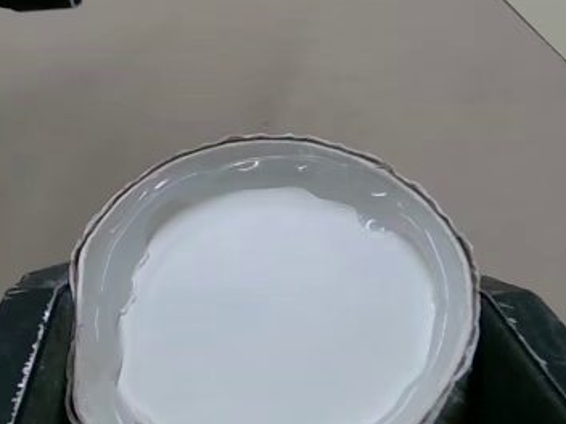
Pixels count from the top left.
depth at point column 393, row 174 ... 0.090 meters
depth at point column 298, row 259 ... 0.089 meters
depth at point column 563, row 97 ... 0.353 meters
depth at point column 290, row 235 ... 0.091 meters
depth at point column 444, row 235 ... 0.088 meters
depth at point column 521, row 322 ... 0.080 meters
